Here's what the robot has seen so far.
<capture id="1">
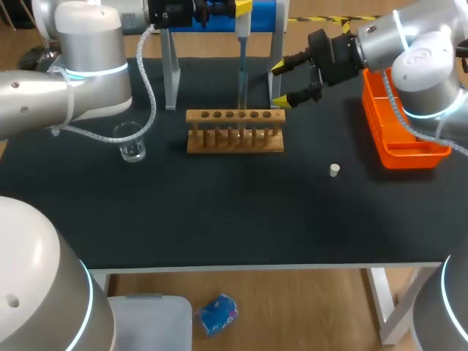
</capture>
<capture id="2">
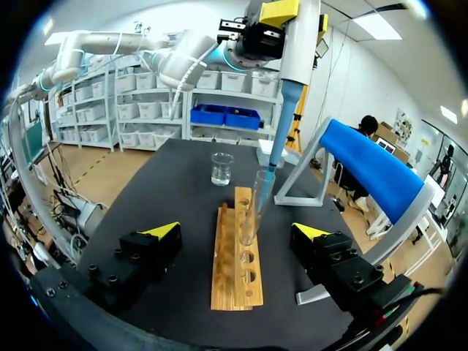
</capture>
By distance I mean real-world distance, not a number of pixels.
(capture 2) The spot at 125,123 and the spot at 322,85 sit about 327 cm from each other.
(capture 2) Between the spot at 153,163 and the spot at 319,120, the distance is 255 cm.
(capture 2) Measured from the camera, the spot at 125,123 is 196 cm away.
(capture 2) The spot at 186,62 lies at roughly 25 cm from the camera.
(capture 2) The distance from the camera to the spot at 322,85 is 195 cm.
